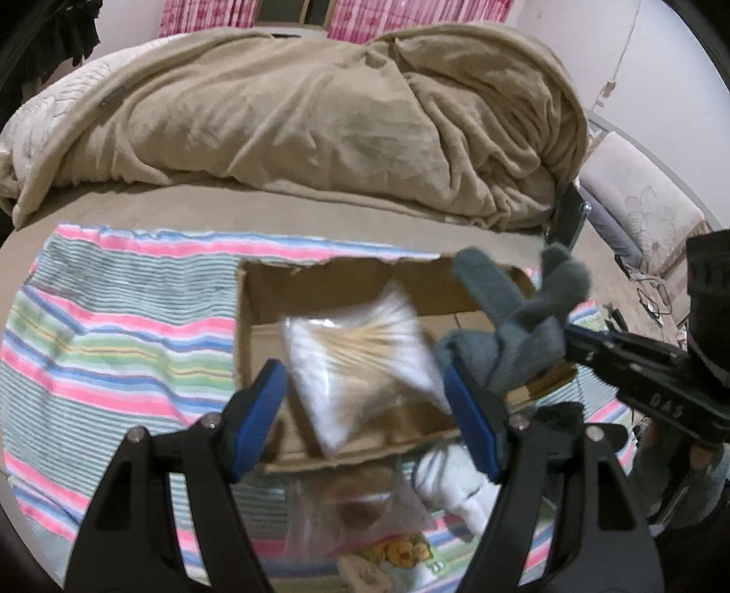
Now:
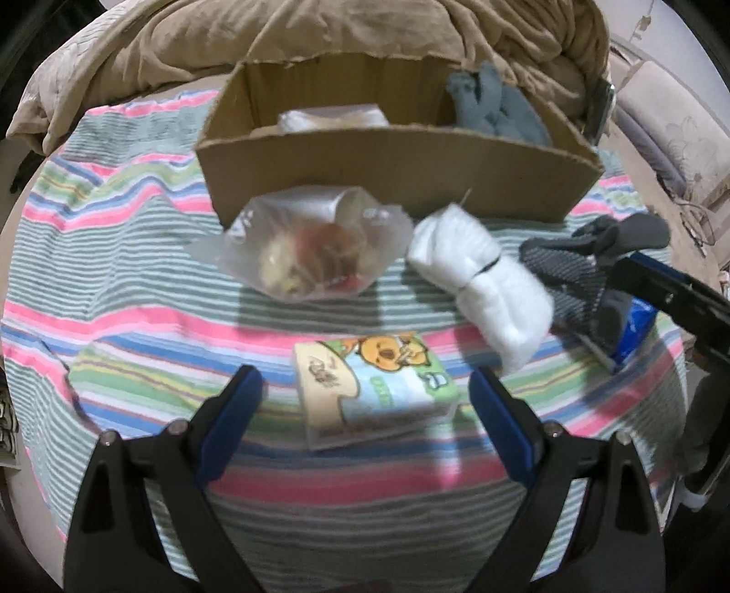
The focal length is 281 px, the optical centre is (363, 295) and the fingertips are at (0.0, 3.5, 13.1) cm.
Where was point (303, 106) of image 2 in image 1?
[306, 307]
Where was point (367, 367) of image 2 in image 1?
[395, 568]
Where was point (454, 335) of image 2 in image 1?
[444, 520]
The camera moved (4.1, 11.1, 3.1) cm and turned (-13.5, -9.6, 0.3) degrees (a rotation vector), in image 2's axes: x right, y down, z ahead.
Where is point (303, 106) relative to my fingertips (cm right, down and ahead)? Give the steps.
Same point in image 1: (306, 307)
Lens distortion: too large to triangulate
Depth by eye ≈ 18.5 cm
Right of the camera ≈ -4.8 cm
Down from the camera ≈ -15.1 cm
From the fingertips = (right, down, depth) - fingertips = (-4.8, -15.1, 18.5) - (0.0, 3.5, 13.1) = (-4.8, -18.6, 5.4) cm
Would closing now pinch that exact spot? no
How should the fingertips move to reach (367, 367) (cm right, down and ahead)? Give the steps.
Same point in image 1: (395, 568)
Lens distortion: too large to triangulate
Depth by eye ≈ 11.1 cm
Right of the camera = (x - centre x) × depth / focal length = (367 - 363) × 11.1 / 281 = 0.2 cm
Down from the camera = (y - centre y) × depth / focal length = (367 - 295) × 11.1 / 281 = 2.8 cm
From the fingertips = (right, down, depth) - fingertips = (0.2, 2.8, 11.1) - (0.0, 3.5, 13.1) = (0.2, -0.7, -2.0) cm
Would closing now pinch that exact spot? maybe
